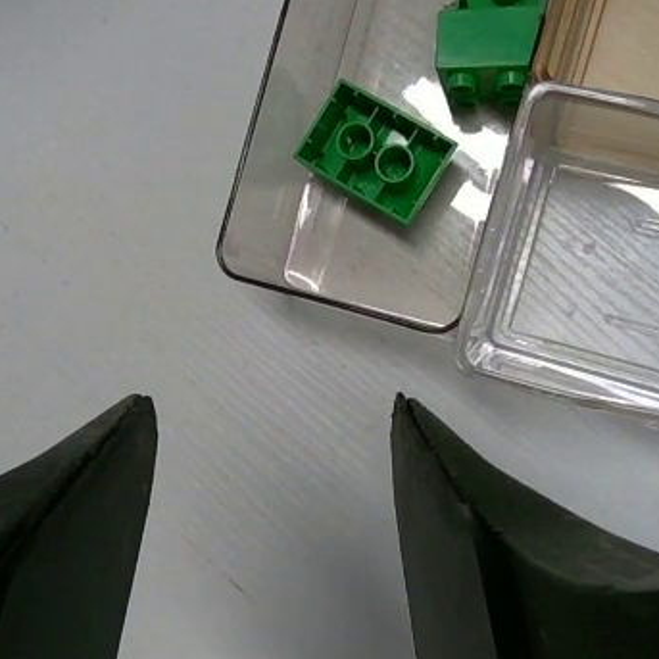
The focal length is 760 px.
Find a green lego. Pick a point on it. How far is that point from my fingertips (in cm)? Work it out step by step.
Where the fingertips would meet: at (272, 416), depth ~ 14.9 cm
Green lego: at (366, 146), depth ~ 26.5 cm
Forward = object depth - fingertip depth = 26.5 - 14.9 = 11.6 cm
Right of the fingertips ~ 2.8 cm
Down from the fingertips ~ -8.2 cm
Distance = sqrt(forward**2 + right**2 + down**2) = sqrt(11.6**2 + 2.8**2 + (-8.2)**2) = 14.5 cm
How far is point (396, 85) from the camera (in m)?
0.276
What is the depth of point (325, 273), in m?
0.281
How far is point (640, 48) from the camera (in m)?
0.253
